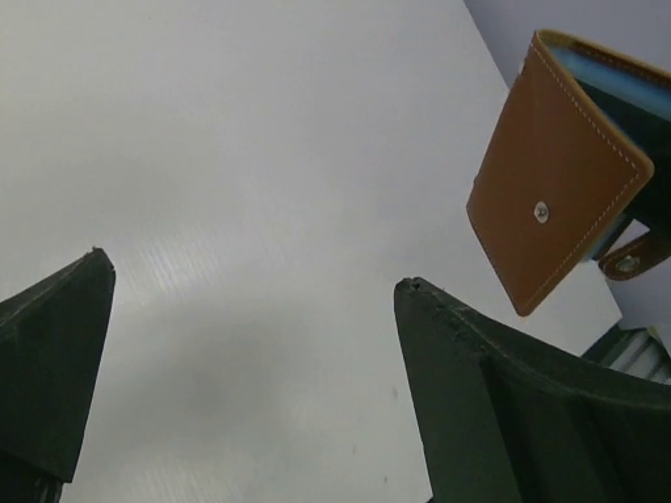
How far do the fingertips need to slide left or right to match up with the small shiny metal snap at 541,212? Report lengths in metres. No need to be exact. Number only. Count right as positive.
Answer:
0.12
My fingers vs the wallet: how far apart, left to right? Report lengths in metres. No need to be exact. Number only. Count right as positive.
Answer:
0.12
What's the distance to the wallet from the camera position? Report lengths in metres. No need to be exact. Number only.
Answer:
0.18
